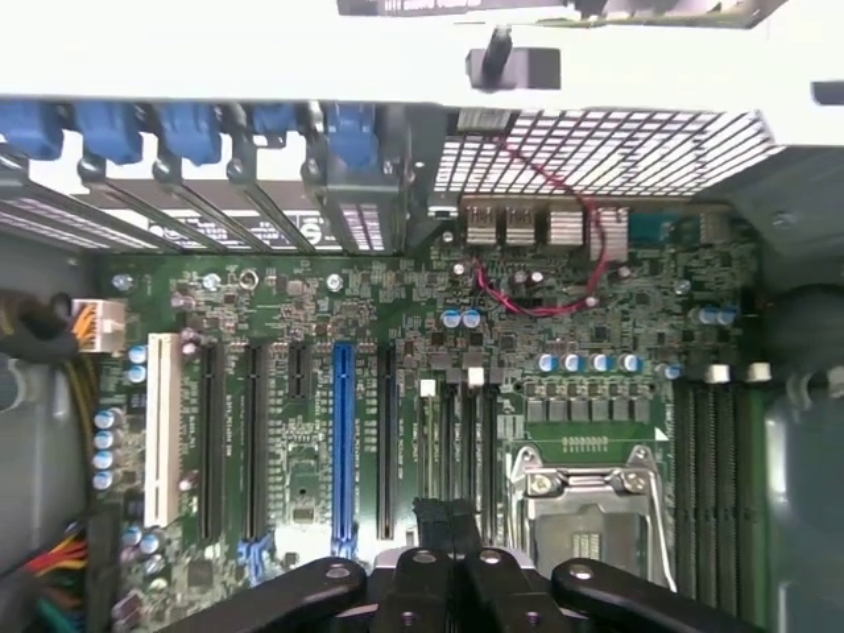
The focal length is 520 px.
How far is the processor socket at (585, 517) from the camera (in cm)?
25.0
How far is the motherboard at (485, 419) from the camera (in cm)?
24.7
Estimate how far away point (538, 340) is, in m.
0.252
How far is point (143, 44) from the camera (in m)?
0.099
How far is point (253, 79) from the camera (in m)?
0.100
